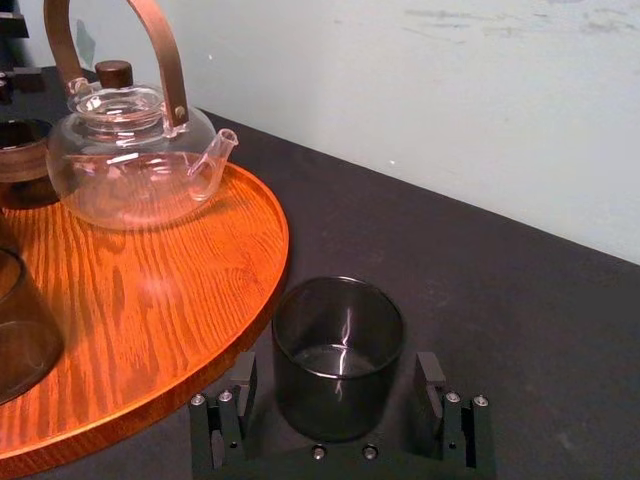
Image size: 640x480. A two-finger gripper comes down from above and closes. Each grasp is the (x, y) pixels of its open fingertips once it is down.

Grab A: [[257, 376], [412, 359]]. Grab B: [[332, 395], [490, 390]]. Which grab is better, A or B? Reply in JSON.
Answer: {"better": "A", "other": "finger_hits_object"}

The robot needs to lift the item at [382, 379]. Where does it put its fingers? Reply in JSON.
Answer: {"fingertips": [[254, 345], [416, 365]]}

